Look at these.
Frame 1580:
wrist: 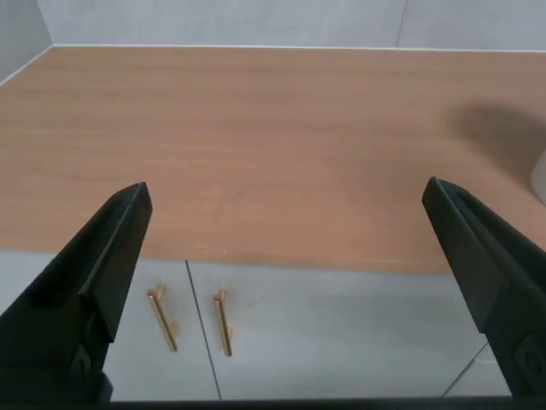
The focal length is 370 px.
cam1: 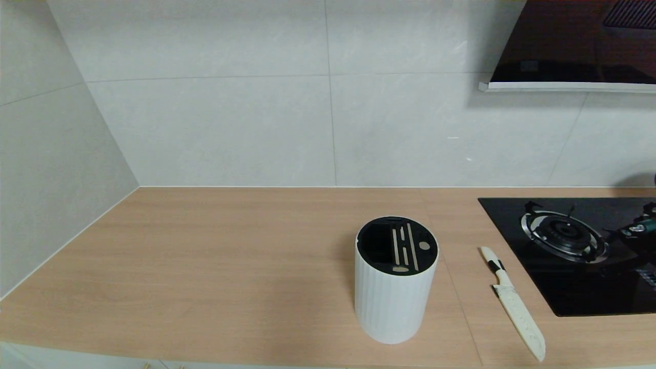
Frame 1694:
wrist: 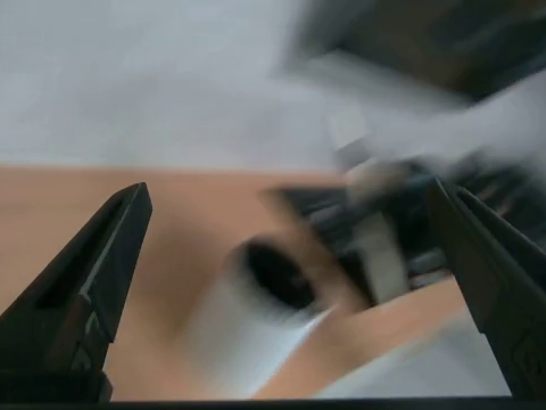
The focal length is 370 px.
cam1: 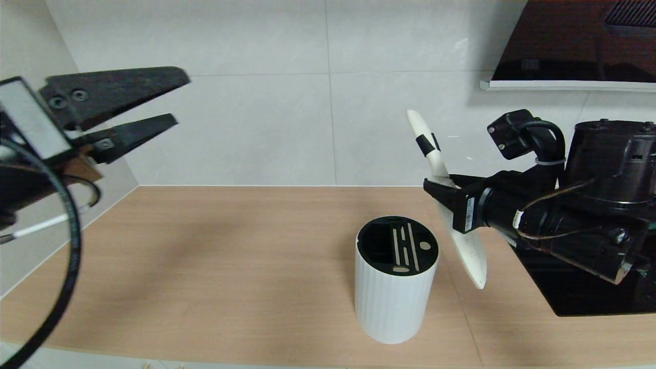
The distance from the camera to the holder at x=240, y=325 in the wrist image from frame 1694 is 46 centimeters.
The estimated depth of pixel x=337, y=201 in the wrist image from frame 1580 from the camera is 47 centimeters.
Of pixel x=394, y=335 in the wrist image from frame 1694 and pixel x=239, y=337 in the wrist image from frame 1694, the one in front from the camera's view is pixel x=239, y=337 in the wrist image from frame 1694.
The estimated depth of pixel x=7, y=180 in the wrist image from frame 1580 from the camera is 48 centimeters.
